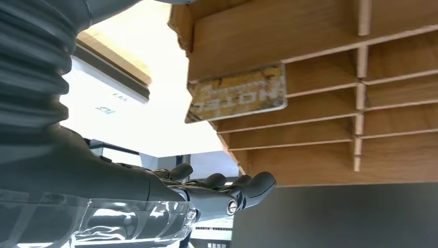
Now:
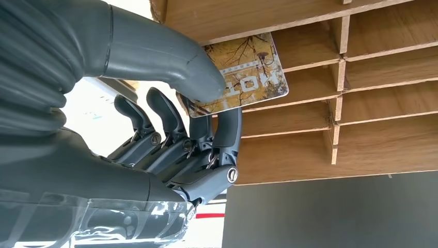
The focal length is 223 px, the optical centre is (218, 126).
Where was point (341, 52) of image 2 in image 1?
[358, 77]
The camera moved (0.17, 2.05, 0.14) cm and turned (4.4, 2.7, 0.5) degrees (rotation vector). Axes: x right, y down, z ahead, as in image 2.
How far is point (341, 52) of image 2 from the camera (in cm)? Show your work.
Match in image 1: (358, 77)
Lens distortion: small
With the camera's turn undone = (358, 77) rotated by (-4.4, -2.7, -0.5) degrees = (342, 95)
Parallax in y = 95 - 52 = 43 px
Pixels from centre = 95 - 126 = -31 px
Depth = (focal length * move down - pixels from centre * move ahead) / parallax = (223 * 2.05 - (-31) * 0.14) / 43 = (457.15 - (-4.34)) / 43 = 461.49 / 43 = 10.7 cm
